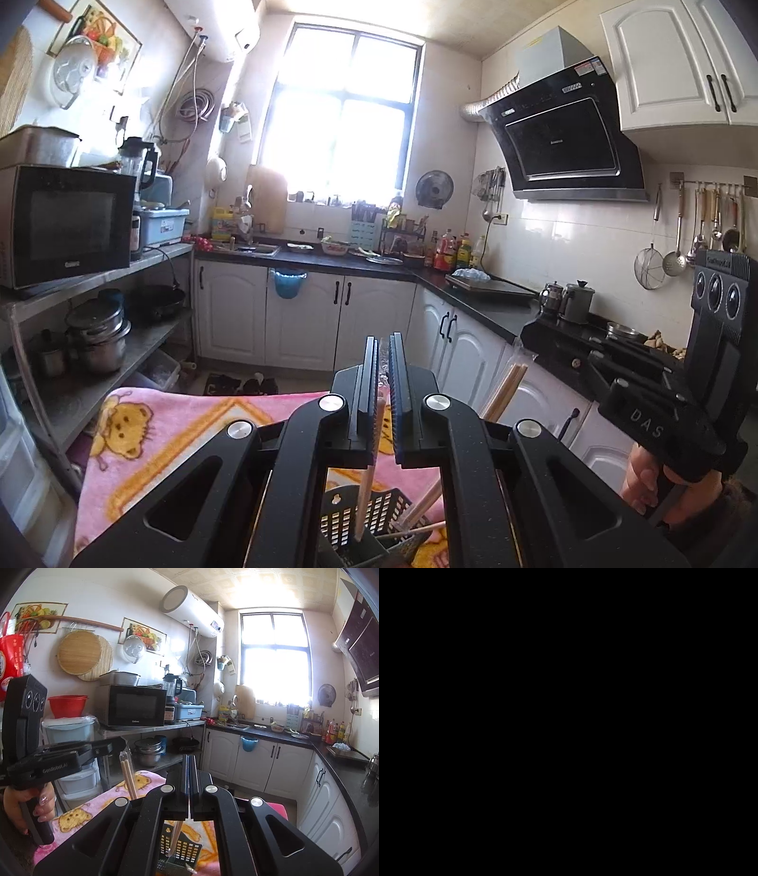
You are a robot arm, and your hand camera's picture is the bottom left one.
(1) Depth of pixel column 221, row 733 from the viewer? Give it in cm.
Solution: about 161.2 cm
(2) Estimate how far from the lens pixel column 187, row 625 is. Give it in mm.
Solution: about 1541 mm
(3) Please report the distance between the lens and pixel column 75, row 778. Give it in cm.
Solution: about 64.6 cm
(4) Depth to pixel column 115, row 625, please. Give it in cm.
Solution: about 97.0 cm
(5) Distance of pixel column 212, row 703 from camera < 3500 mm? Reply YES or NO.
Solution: YES
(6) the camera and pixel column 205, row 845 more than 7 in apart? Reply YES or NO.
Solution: YES
